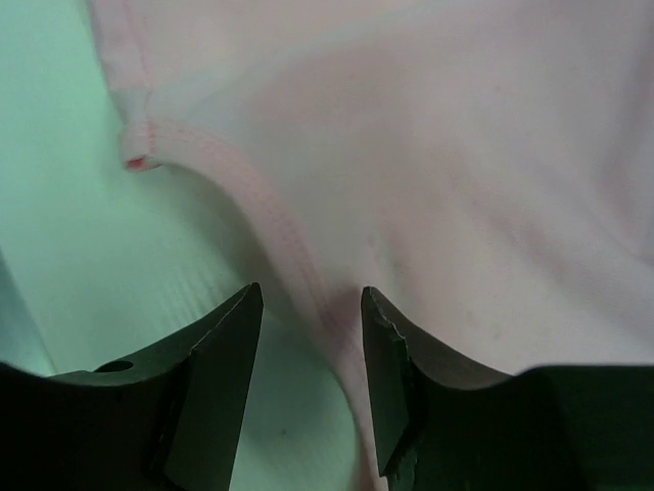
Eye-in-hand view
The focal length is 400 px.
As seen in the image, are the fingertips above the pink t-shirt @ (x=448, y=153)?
no
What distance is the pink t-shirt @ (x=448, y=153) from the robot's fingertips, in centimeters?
8.4
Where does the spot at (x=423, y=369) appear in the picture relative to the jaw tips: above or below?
below
